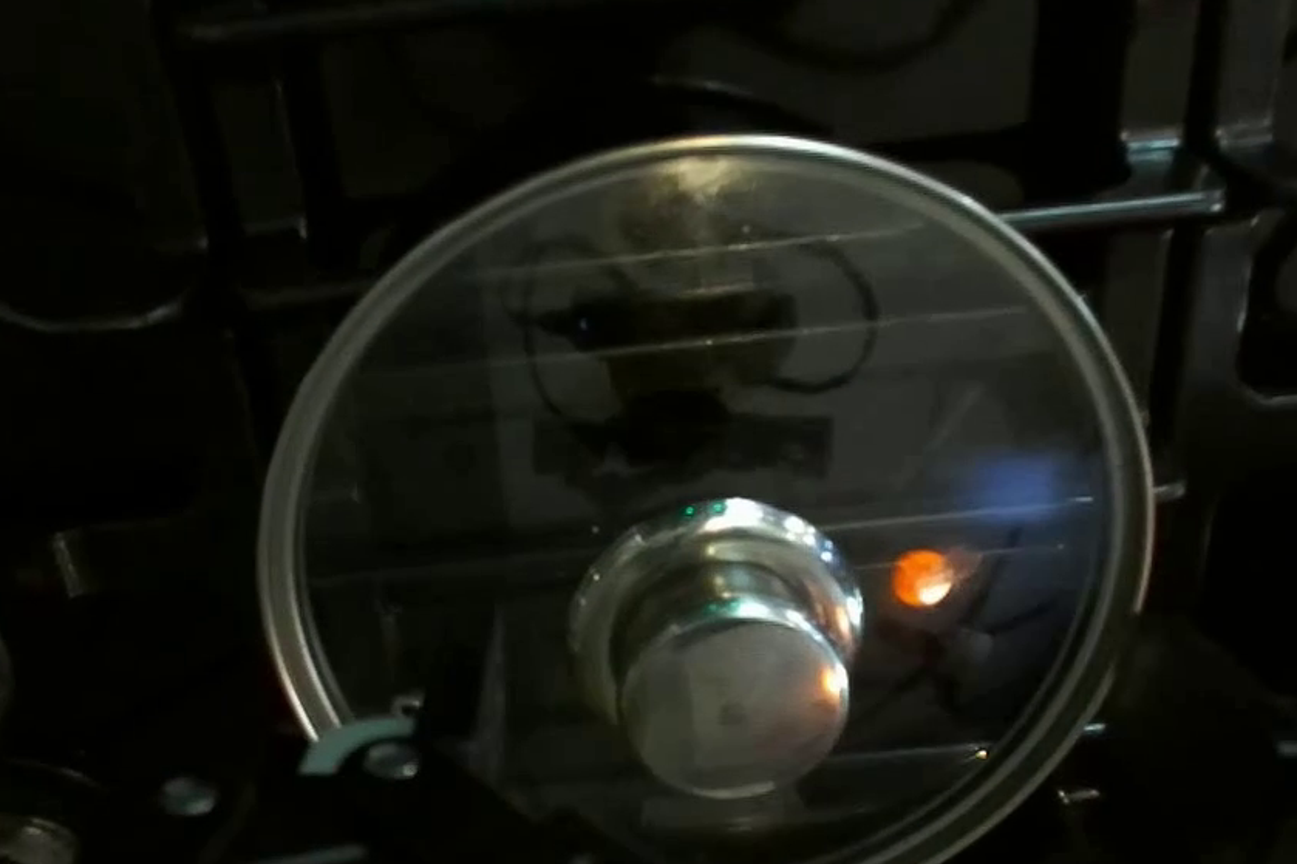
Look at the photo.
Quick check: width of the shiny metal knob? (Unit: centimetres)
5.8
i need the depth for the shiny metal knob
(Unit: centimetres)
20.5
